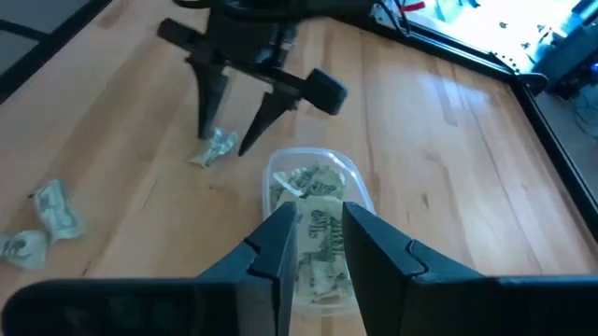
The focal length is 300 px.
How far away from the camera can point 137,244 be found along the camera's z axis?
24.1 cm

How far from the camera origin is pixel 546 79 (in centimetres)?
61.6

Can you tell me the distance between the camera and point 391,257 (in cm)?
6.8

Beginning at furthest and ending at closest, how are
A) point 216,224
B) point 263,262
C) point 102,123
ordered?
1. point 102,123
2. point 216,224
3. point 263,262

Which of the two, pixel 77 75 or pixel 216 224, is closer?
pixel 216 224

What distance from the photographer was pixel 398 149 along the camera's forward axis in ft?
1.336

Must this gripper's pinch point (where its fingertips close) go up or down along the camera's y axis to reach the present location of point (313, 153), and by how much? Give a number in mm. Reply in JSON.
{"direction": "up", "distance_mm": 32}

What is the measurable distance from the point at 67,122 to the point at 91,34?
5.59 inches

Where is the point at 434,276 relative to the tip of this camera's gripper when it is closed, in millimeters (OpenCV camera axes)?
(17, 3, -50)

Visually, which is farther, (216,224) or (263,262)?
(216,224)

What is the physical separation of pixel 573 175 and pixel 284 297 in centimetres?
60.0

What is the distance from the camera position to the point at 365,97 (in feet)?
1.490

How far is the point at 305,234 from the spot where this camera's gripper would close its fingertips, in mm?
135

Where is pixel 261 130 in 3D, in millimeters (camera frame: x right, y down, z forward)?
(-35, -37, 301)

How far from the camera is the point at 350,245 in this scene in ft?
0.315

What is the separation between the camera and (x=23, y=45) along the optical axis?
1.032ft

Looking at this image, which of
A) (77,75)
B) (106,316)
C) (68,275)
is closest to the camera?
(106,316)

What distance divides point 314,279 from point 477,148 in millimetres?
374

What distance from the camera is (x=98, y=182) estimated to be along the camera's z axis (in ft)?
0.851

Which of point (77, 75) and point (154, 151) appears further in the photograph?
point (77, 75)

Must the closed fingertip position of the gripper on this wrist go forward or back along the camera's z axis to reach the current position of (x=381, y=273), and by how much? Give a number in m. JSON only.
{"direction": "back", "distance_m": 0.036}

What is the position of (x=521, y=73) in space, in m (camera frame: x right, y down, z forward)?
(0.471, -0.197, 0.631)

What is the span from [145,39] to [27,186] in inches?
8.91

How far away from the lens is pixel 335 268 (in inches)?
9.25

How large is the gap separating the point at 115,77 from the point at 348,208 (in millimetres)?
336

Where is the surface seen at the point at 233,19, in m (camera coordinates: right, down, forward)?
(-0.048, -0.111, 0.227)

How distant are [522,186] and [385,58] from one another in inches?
11.84
